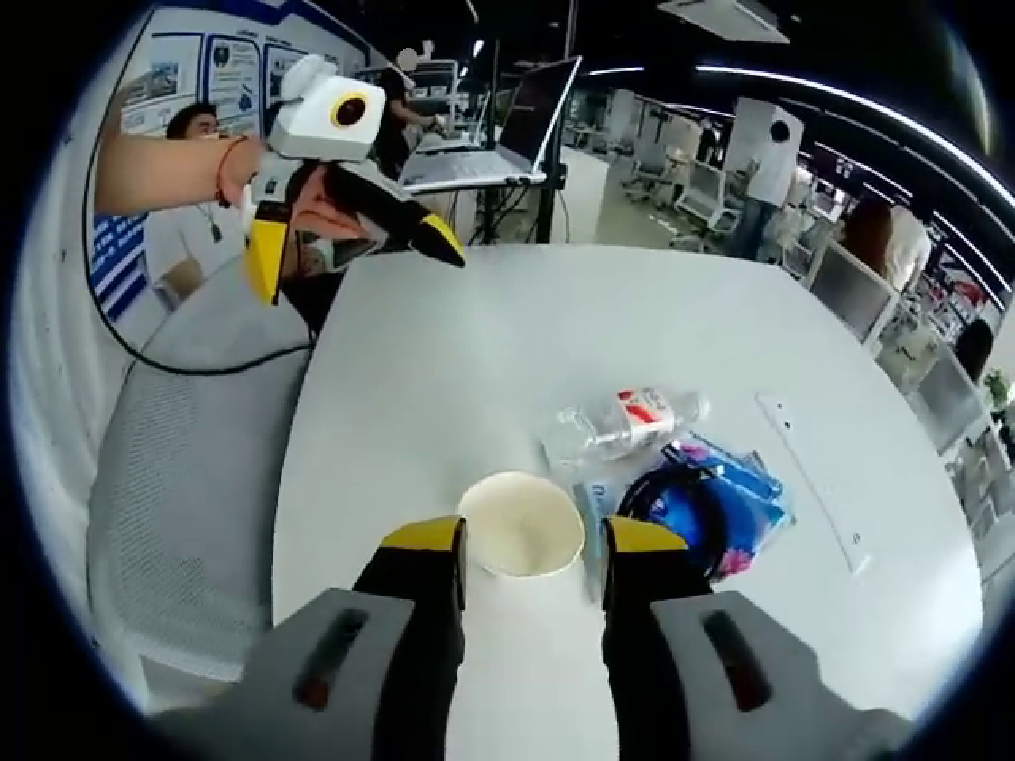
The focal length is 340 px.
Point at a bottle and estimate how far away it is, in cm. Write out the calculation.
Pixel: (605, 428)
Endpoints: (615, 394), (633, 450)
Size in pixels = sqrt((633 - 615)^2 + (450 - 394)^2) = 59 px
Real size: about 5.2 cm
Depth = focal length * real size / size in pixels = 340 * 5.2 / 59 = 30.0 cm
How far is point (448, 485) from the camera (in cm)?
27.3
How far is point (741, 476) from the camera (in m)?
0.25
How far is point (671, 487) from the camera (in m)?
0.25
